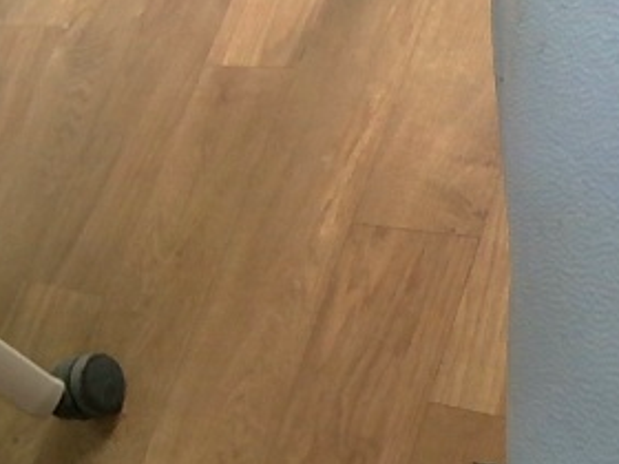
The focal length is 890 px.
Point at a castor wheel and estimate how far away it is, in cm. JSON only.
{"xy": [93, 378], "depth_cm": 68.4}
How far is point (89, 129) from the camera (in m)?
0.833
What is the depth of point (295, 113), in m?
0.736
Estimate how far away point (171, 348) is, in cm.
70.3
